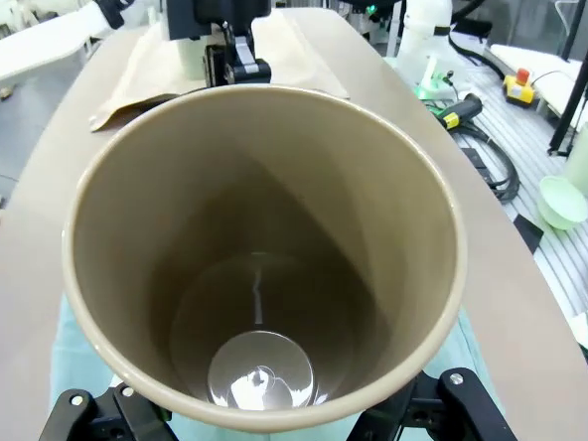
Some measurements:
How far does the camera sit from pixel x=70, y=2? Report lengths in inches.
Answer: About 109.5 inches
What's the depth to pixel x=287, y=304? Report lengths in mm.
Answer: About 172 millimeters
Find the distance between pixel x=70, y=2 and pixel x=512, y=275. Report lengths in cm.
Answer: About 427.9 centimeters
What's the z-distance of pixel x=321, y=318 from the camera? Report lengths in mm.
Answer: About 164 millimeters
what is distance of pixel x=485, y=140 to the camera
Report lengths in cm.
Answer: About 69.5 centimeters
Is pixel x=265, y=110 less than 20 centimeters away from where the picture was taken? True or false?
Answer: True
